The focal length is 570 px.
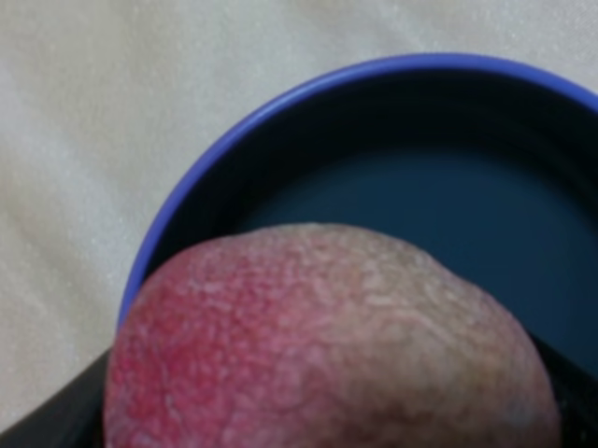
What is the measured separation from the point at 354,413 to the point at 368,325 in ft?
0.04

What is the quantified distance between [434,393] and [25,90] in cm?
14.3

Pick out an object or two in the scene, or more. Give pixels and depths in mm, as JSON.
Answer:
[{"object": "peach", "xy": [327, 346], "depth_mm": 72}]

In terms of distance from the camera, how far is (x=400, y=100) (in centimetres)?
13.9

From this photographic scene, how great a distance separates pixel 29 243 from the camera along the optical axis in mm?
167

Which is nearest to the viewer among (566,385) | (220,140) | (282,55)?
(566,385)

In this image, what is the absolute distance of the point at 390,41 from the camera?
0.535 feet

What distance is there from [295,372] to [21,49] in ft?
0.45

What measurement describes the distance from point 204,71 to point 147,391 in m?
0.11

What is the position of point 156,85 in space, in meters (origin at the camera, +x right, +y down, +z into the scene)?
(-0.041, -0.039, 0.162)

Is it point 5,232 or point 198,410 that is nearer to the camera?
point 198,410

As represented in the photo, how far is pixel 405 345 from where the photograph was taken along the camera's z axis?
0.240 feet

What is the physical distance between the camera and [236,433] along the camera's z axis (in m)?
0.07

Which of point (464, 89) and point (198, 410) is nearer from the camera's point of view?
point (198, 410)

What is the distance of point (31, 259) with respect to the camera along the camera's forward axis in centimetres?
16.7

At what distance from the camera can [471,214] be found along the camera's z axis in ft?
0.54

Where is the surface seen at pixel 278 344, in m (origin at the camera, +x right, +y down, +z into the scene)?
(-0.003, 0.015, 0.073)

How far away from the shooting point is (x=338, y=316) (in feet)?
0.24
